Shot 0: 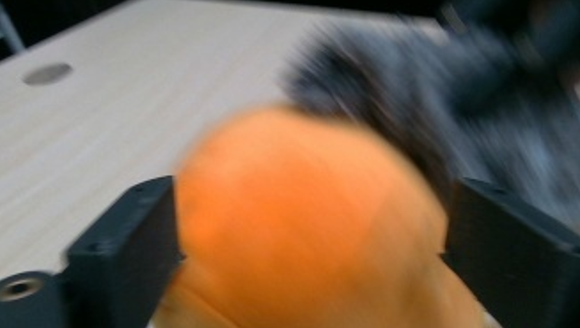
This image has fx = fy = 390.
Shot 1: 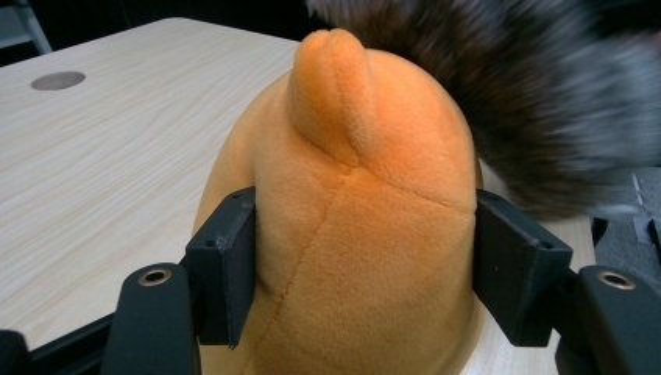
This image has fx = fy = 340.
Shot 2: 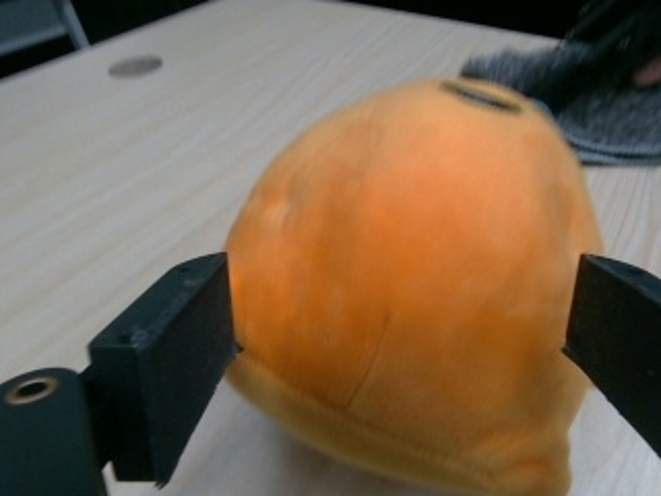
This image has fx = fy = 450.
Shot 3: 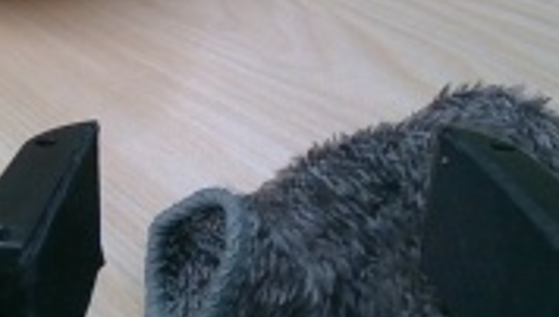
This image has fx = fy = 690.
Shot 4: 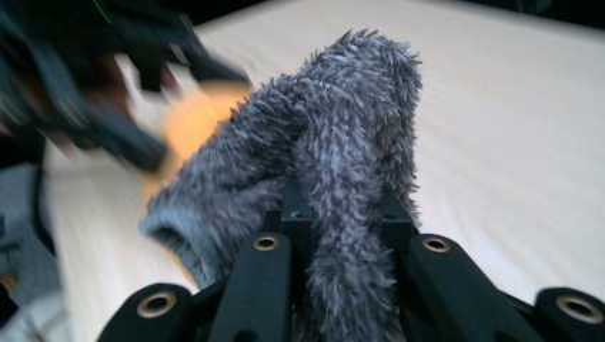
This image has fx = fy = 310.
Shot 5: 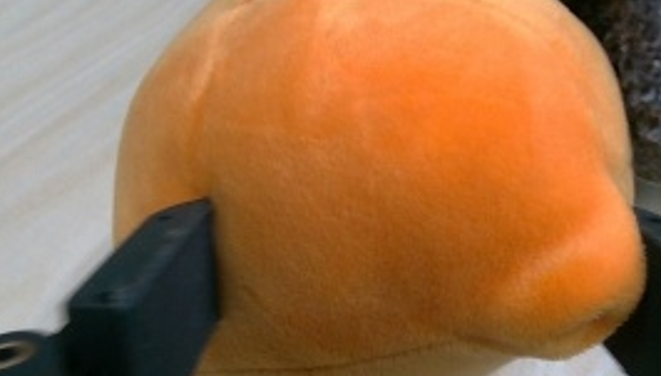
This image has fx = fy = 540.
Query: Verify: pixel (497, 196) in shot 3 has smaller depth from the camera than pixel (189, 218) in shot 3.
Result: Yes.
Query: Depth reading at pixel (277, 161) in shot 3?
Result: 20.4cm from the camera.
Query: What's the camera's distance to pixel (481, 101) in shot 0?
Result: The camera is 14.8cm from pixel (481, 101) in shot 0.
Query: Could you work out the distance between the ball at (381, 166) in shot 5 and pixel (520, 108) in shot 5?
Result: About 2.0cm, straight-line.
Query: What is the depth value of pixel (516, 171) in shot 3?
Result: Pixel (516, 171) in shot 3 sits about 9.0cm away.
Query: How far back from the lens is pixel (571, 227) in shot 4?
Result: About 20.5cm.
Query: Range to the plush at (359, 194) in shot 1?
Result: About 7.7cm from the camera.
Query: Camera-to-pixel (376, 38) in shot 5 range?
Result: About 7.7cm.
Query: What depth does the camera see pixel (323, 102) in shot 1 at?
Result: Estimated at 7.6cm.
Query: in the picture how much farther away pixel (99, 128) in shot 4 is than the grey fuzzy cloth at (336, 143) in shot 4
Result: About 6.0cm further away.
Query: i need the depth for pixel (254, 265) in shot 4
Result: Maybe 6.1cm.
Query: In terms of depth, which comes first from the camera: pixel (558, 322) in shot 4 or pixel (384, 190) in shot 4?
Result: Looks like pixel (558, 322) in shot 4.
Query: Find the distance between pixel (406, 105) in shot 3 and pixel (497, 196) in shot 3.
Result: About 13.5cm apart.
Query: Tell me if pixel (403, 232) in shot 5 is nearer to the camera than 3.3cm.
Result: No.
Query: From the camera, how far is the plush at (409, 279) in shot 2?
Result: About 10.3cm from the camera.
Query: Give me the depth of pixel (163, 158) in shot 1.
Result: Looks like 27.1cm.
